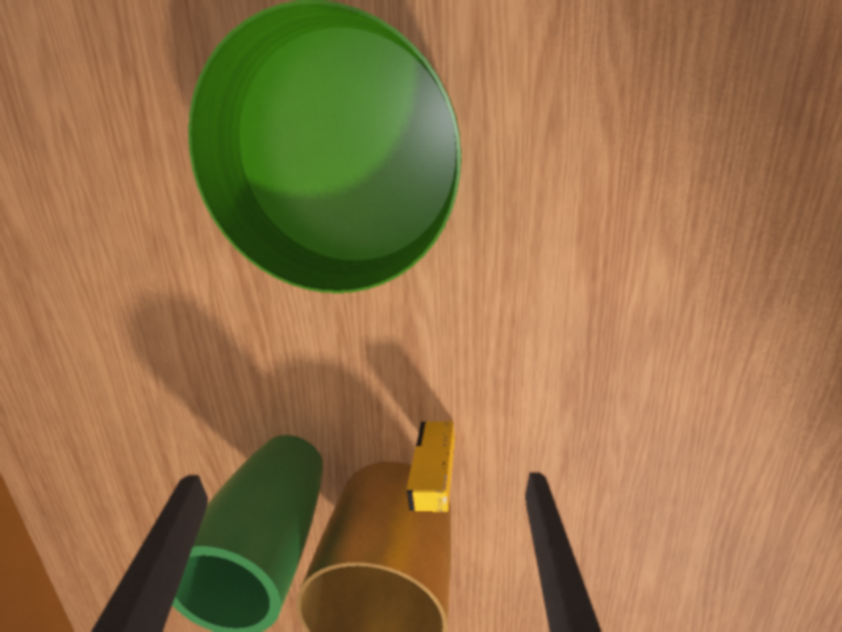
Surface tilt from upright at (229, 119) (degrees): 7°
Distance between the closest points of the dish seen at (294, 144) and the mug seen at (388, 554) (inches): 5 inches
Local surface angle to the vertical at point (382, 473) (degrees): 4°
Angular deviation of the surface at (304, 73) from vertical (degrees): 90°
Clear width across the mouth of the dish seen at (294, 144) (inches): 4 inches
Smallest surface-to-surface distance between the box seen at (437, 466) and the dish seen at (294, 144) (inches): 4 inches
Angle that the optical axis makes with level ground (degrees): 66°
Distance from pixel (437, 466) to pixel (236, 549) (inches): 4 inches
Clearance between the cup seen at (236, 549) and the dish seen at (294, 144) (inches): 4 inches
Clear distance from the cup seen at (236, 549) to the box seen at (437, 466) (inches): 2 inches
